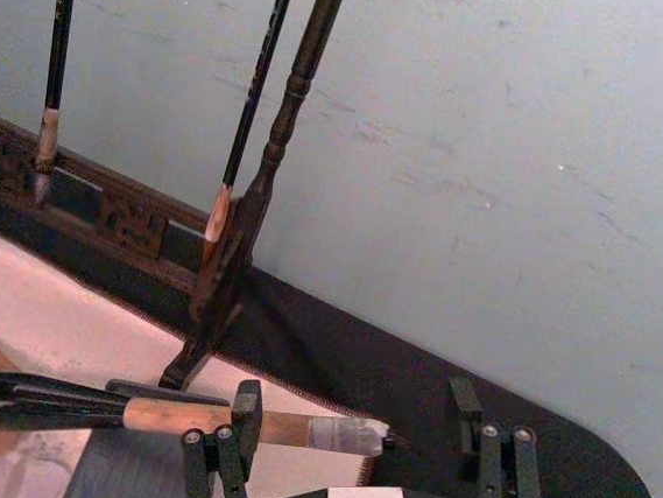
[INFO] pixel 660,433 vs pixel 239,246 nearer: pixel 239,246
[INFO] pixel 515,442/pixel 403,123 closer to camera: pixel 515,442
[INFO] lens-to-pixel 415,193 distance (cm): 40.8
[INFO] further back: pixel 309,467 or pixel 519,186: pixel 519,186
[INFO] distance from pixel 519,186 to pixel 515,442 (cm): 29.1
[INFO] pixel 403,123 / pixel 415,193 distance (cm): 6.2
